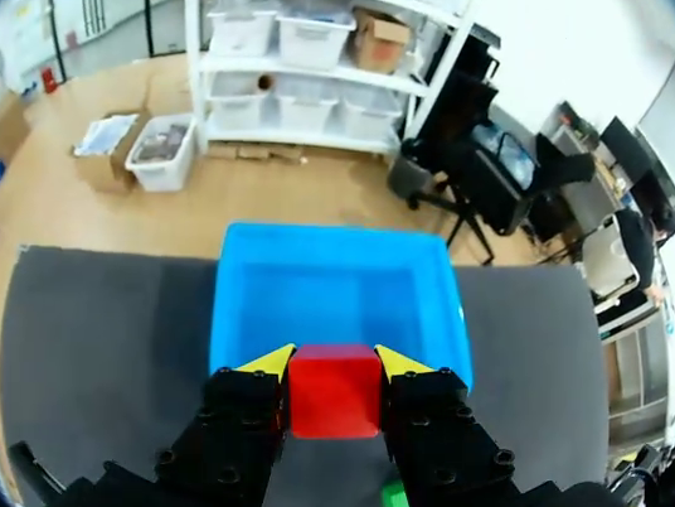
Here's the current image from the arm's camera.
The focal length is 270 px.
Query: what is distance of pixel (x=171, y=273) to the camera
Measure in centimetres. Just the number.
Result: 26
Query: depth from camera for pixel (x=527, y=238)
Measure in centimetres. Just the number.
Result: 160
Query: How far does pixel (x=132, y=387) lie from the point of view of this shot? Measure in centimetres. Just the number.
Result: 19
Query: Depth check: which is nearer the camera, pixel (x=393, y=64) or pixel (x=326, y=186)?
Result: pixel (x=393, y=64)
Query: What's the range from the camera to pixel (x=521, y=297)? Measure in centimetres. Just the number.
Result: 37
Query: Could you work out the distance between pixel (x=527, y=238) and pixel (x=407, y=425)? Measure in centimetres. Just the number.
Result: 206
